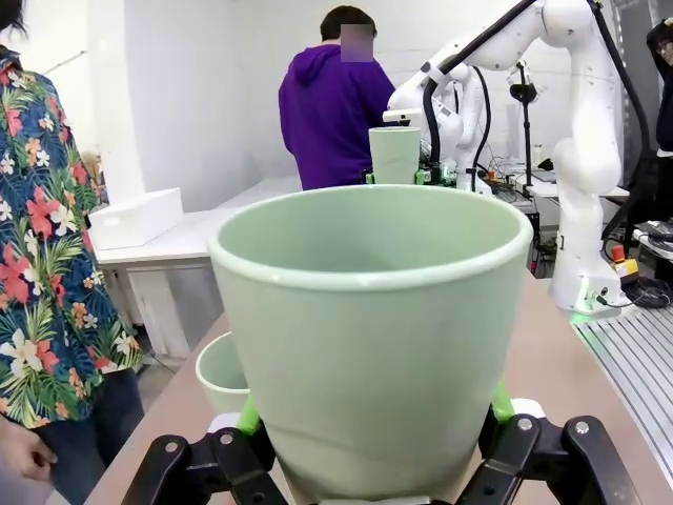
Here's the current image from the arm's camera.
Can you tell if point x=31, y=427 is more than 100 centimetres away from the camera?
No

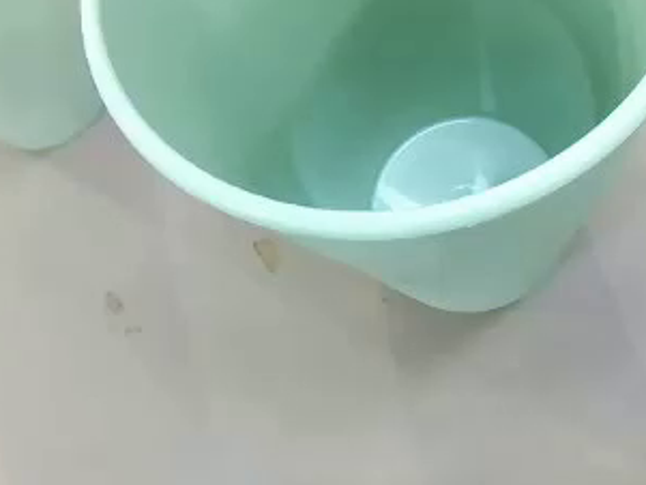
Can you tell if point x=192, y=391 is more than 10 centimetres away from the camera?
Yes

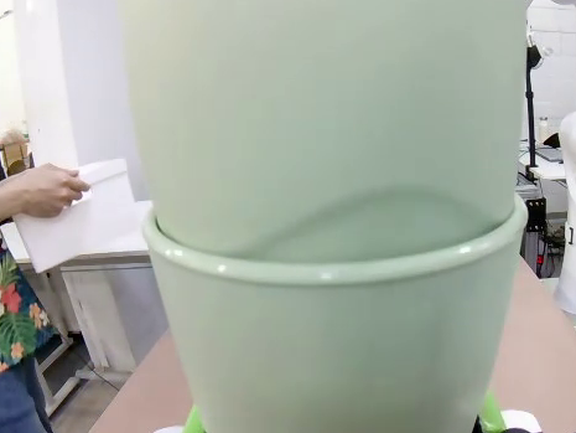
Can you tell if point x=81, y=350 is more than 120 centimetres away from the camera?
Yes

